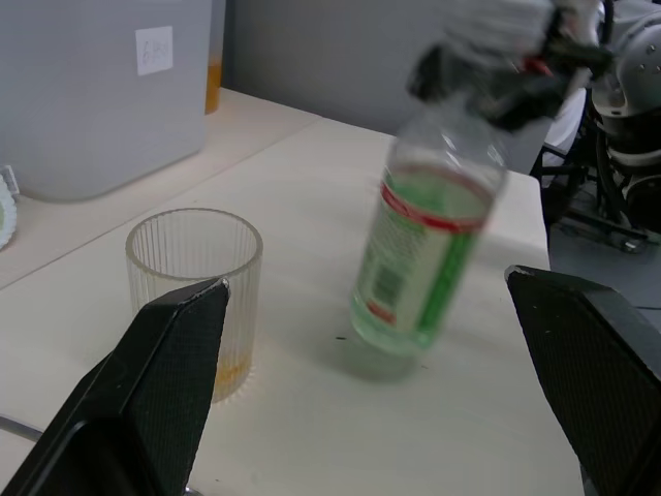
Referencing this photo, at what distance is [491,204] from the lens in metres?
0.220

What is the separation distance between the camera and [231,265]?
0.247m

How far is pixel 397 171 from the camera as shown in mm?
224

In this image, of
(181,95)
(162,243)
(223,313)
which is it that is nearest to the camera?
(223,313)

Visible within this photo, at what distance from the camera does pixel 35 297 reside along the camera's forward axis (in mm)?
293

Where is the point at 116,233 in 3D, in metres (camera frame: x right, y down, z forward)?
(-0.197, -0.010, 0.374)

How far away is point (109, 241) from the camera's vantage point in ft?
1.188

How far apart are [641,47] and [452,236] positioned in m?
0.179

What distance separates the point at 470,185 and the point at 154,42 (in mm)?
322

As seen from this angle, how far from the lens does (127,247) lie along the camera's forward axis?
8.11 inches

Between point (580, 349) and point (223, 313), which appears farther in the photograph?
point (223, 313)

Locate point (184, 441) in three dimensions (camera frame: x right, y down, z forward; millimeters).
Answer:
(-26, 35, 72)

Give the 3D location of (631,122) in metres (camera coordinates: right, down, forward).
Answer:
(0.214, -0.086, 0.285)

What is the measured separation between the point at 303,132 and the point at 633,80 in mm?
489

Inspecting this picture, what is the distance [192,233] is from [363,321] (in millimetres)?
121

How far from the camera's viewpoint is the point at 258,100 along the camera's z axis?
2.610ft

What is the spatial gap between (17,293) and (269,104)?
0.585 meters

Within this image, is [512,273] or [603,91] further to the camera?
[603,91]

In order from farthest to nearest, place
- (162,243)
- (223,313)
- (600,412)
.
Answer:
1. (162,243)
2. (223,313)
3. (600,412)

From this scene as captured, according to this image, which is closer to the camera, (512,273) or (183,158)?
(512,273)

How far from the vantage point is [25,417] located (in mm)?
218

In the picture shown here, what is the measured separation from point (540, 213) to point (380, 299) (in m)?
0.410

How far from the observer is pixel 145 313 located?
0.244ft
